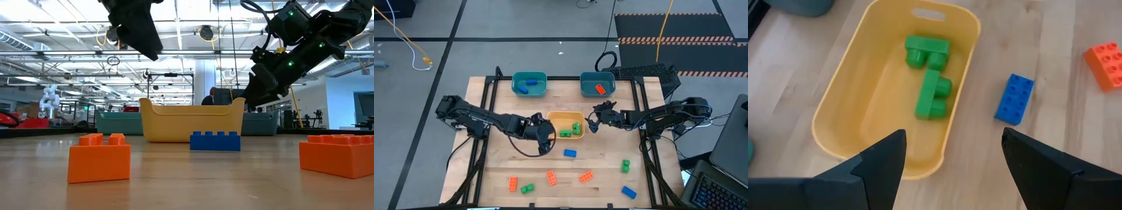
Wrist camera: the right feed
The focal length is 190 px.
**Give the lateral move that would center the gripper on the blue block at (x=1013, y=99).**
My estimate is 9.4 centimeters to the right.

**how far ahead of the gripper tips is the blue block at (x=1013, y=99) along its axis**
It's 14.7 centimeters.

